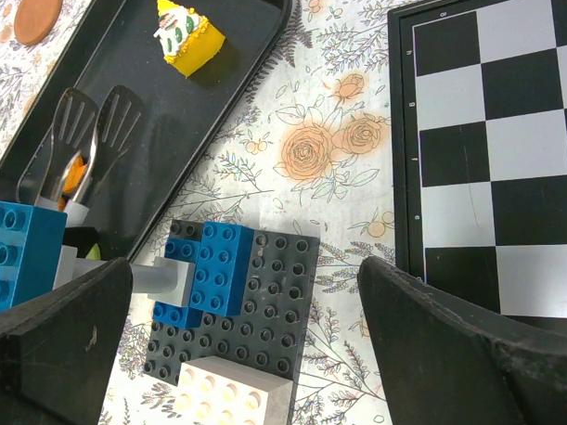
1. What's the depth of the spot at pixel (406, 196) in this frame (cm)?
24.8 cm
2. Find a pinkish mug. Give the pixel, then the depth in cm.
pinkish mug not found
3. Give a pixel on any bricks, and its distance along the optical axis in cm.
(225, 259), 27.5 cm
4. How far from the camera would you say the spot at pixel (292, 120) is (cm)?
31.1 cm
